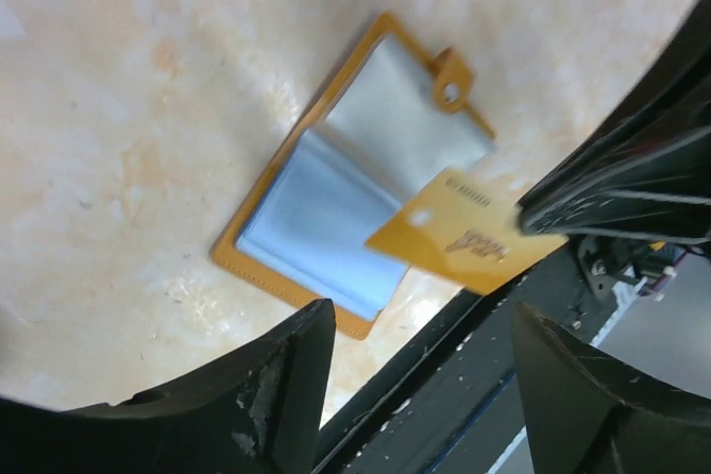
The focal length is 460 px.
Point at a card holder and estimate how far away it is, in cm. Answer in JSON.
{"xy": [391, 127], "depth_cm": 24.9}
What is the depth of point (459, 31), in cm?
28.1
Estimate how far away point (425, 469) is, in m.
0.34
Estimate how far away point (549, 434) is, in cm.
10.4
